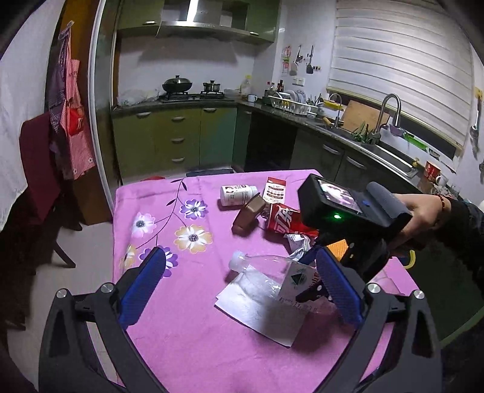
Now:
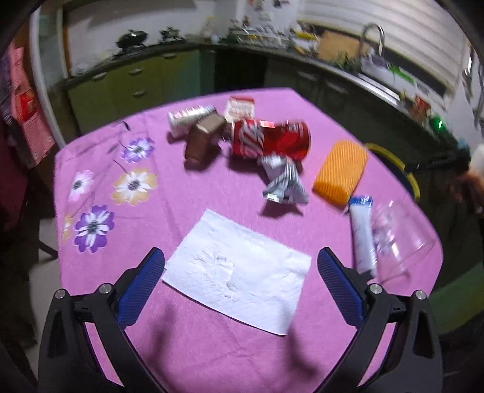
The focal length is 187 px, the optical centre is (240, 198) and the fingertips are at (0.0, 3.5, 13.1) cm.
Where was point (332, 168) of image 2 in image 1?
[336, 244]
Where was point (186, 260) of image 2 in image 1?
[232, 294]
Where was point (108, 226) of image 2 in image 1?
[172, 263]
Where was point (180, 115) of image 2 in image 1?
[230, 190]
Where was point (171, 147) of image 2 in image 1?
[221, 213]
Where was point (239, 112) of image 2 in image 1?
[274, 193]
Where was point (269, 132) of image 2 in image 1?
[295, 216]
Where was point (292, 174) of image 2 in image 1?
[307, 247]
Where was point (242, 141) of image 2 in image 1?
[276, 221]
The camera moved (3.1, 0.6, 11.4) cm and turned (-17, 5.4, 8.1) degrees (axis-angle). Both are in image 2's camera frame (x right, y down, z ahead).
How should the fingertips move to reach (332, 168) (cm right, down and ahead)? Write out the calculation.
In image 1: (336, 244)
Lens distortion: too large to triangulate
Depth ≈ 24.6 cm
Right of the camera ≈ 13.4 cm
Down from the camera ≈ -4.3 cm
From the fingertips = (right, down, depth) − fingertips = (13.4, -4.3, 24.6) − (0.0, 3.5, 13.1) = (13.4, -7.8, 11.5) cm
Between the fingers? no
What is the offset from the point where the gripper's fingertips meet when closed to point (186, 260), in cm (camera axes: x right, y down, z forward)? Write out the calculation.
In image 1: (232, 294)
Lens distortion: too large to triangulate
Depth ≈ 17.6 cm
Right of the camera ≈ -5.4 cm
Down from the camera ≈ 6.3 cm
From the fingertips = (right, down, depth) − fingertips = (-5.4, 6.3, 17.6) − (0.0, 3.5, 13.1) = (-5.4, 2.8, 4.5) cm
Between the fingers? no
